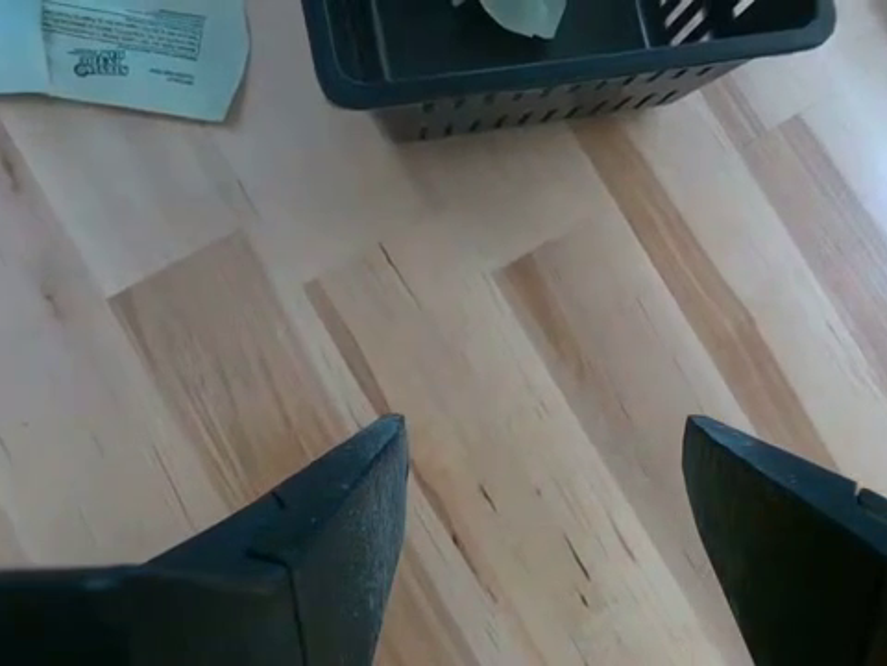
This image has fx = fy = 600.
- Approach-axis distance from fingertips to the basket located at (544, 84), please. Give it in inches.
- To be level with the basket located at (544, 84), the gripper must still advance 1.5 in.
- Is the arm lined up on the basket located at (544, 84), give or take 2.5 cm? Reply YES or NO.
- NO
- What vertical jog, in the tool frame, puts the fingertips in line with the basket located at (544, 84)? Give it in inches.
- The up/down offset of the basket located at (544, 84) from the tool axis, in gripper coordinates, is 2.4 in up.
